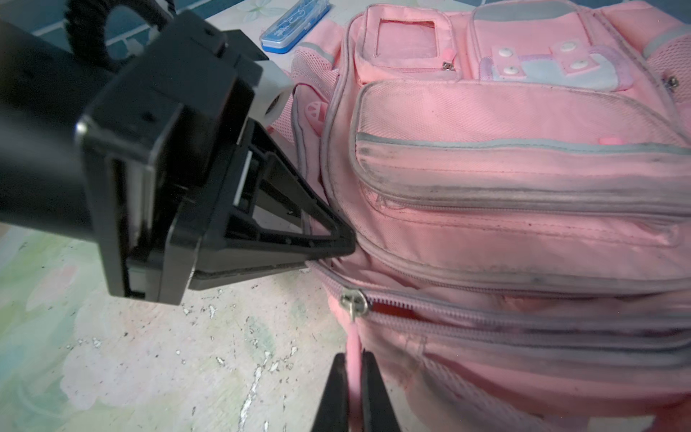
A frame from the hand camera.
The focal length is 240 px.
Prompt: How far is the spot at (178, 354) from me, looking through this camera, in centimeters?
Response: I'd say 18.5 centimeters.

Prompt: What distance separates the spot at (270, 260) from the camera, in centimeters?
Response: Looks like 11.4 centimeters.

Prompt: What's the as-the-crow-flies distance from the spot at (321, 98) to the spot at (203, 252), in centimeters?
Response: My estimate is 17.0 centimeters.

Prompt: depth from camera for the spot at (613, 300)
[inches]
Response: Maybe 4.9 inches.

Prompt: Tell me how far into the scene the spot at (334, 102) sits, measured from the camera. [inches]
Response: The camera is 8.0 inches from the spot at (334, 102).

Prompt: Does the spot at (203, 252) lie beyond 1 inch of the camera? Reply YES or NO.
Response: YES

